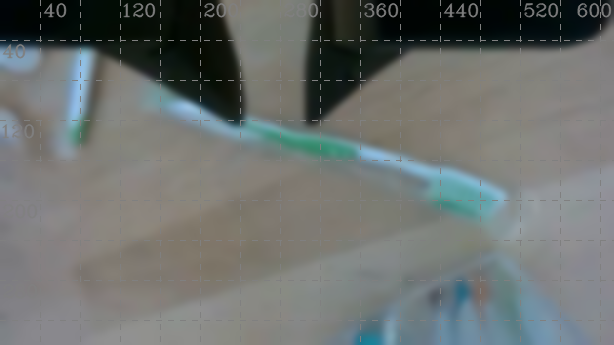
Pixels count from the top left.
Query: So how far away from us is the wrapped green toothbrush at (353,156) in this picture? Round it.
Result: about 6 in
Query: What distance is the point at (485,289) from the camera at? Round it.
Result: about 5 in
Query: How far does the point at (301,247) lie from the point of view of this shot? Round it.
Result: about 6 in
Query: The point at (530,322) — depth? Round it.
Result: about 5 in
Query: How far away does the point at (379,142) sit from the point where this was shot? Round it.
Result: about 6 in
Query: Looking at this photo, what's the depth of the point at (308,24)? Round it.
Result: about 6 in
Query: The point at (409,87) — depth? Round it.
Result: about 6 in
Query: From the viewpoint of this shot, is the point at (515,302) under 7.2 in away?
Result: yes
